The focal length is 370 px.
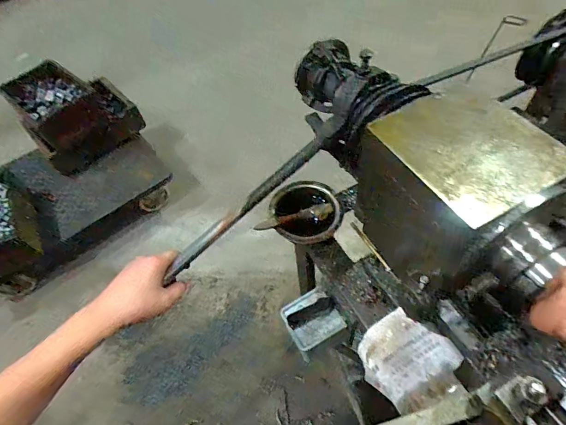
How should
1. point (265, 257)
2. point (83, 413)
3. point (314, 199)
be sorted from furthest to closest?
1. point (265, 257)
2. point (83, 413)
3. point (314, 199)

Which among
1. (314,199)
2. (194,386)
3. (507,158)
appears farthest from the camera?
(194,386)

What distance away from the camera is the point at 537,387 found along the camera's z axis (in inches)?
11.79

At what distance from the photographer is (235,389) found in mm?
1278

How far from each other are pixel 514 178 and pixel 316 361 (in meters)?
1.02

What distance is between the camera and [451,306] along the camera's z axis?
1.551 ft

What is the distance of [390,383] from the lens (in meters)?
0.57

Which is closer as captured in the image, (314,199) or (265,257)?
(314,199)

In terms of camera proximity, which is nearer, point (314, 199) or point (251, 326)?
point (314, 199)

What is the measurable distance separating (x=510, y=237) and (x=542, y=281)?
0.167ft

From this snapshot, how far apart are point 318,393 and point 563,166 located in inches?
41.95

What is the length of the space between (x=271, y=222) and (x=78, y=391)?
2.905ft

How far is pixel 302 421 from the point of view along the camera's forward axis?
118.2 centimetres

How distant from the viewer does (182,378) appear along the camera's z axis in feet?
4.18

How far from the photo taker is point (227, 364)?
1.31 meters

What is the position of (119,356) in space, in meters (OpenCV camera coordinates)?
(-0.525, 0.463, 1.187)

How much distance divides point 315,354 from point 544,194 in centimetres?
101.7

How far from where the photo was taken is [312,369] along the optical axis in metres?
1.24

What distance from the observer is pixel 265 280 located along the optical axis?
1507 millimetres

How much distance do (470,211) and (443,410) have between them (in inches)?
7.90

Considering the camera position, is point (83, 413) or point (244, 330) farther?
point (244, 330)

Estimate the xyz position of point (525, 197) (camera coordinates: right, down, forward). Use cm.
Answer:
(24.0, -1.5, 36.5)

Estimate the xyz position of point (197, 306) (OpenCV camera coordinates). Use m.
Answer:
(-0.315, 0.346, 1.356)
